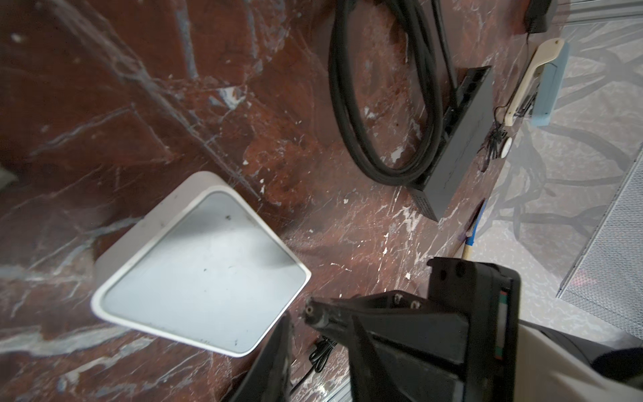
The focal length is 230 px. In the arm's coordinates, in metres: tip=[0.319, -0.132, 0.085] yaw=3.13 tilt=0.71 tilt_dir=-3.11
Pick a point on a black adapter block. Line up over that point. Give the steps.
Black adapter block: pixel (470, 120)
Spot straight below the gripper: (257, 261)
Gap right in the picture ≈ 0.280 m
Gap up in the picture ≈ 0.052 m
Picture right, in the arm's axes = (cos(yaw), sin(yaw)) = (cos(3.13), sin(3.13)) = (-1.000, 0.012)
Picture up, in the arm's axes = (-sin(yaw), cos(yaw)) = (-0.012, -1.000)
Move = gap right · picture right + gap up · picture up = 0.280 · (-1.000, 0.012) + 0.052 · (-0.012, -1.000) = (-0.281, -0.049) m
New position = tip + move = (0.319, -0.132) + (-0.281, -0.049) = (0.038, -0.181) m
Length of the move = √((-0.281)² + (-0.049)²) = 0.285 m
Lined up before the move (within 0.02 m)? 0.285 ≥ 0.02, so no
